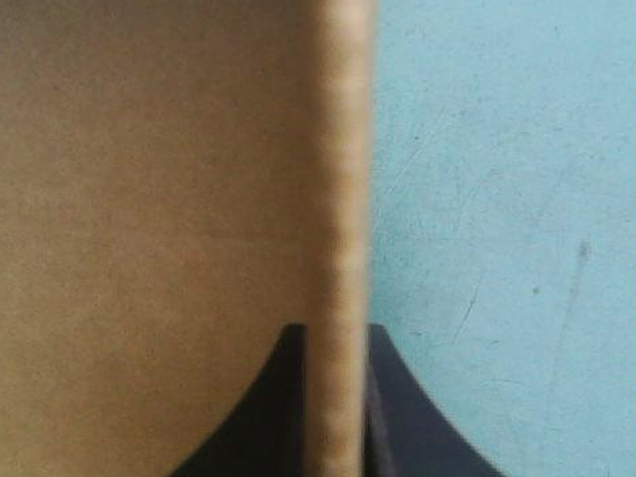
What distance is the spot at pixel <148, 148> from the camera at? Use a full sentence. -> Relative to the camera, the spot at pixel <148, 148> sits at a depth of 15.1 centimetres.
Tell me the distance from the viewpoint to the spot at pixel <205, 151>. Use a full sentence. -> The estimated depth of the spot at pixel <205, 151> from the camera is 15.1 centimetres.
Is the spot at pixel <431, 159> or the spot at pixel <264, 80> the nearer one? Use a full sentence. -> The spot at pixel <431, 159> and the spot at pixel <264, 80> differ in depth, and the closer of them is the spot at pixel <264, 80>.
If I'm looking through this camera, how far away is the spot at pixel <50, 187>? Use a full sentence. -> Looking through the camera, the spot at pixel <50, 187> is about 15.5 centimetres away.
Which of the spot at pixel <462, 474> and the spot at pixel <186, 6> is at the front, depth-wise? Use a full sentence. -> The spot at pixel <462, 474> and the spot at pixel <186, 6> differ in depth, and the closer of them is the spot at pixel <462, 474>.
